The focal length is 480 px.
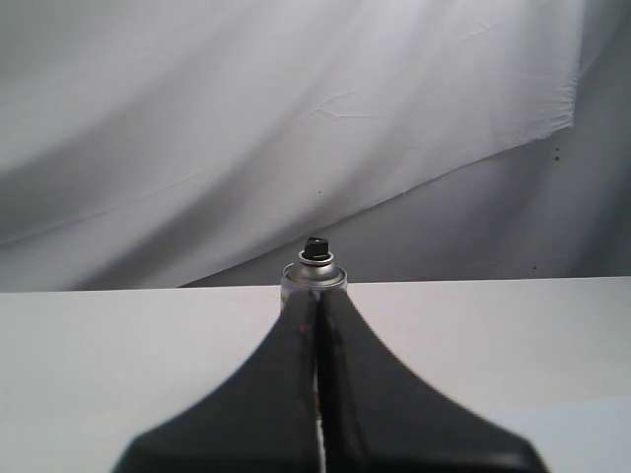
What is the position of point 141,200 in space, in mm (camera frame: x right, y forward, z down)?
(-318, 899, -26)

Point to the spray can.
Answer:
(315,275)

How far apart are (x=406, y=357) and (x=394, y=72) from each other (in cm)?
56.6

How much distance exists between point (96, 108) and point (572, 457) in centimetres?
82.5

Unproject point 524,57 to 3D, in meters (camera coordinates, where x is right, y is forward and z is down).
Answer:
(0.401, 0.937, -0.301)

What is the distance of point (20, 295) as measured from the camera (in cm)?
64.7

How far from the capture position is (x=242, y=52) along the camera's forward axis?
85.6 centimetres

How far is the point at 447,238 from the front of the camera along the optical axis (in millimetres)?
1063

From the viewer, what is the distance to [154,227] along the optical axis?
3.010ft

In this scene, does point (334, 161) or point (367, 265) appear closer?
point (334, 161)

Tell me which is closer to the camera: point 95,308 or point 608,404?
point 608,404

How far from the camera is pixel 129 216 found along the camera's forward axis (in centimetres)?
90.3

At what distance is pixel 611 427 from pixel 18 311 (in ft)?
2.174

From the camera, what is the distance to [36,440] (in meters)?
0.407

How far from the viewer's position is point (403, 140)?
96.4 cm

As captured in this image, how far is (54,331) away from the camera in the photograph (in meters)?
0.567

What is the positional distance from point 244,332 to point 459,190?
0.624 m
